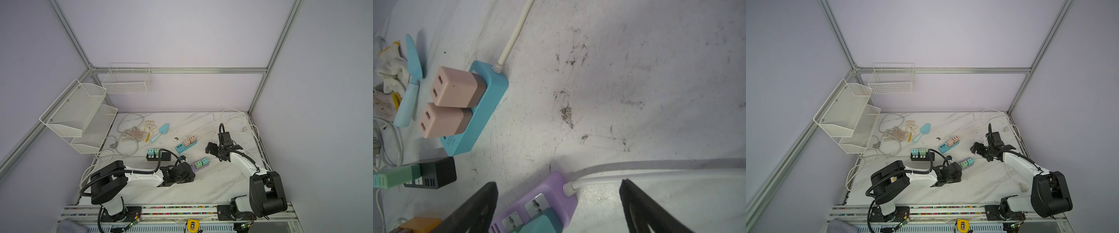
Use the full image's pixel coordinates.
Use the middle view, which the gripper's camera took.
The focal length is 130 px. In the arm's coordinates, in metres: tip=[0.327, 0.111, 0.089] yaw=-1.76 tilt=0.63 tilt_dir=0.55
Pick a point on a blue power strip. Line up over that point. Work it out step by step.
Blue power strip: at (485, 112)
Spot straight below the gripper: (582, 155)
Gap right in the picture ≈ -0.152 m
Gap up in the picture ≈ 0.048 m
Picture right, in the arm's axes = (cos(yaw), sin(yaw)) = (cos(-1.76), sin(-1.76)) = (-0.188, -0.982)
Picture up, in the arm's axes = (-sin(yaw), cos(yaw)) = (0.982, -0.188)
Move = gap right × picture right + gap up × picture up = -0.152 × (-0.188, -0.982) + 0.048 × (0.982, -0.188) = (0.076, 0.140) m
New position = tip + move = (0.327, 0.111) + (0.076, 0.140) = (0.403, 0.251) m
Distance to move = √(0.076² + 0.140²) = 0.159 m
Lined up already (within 0.02 m)? 0.159 ≥ 0.02, so no
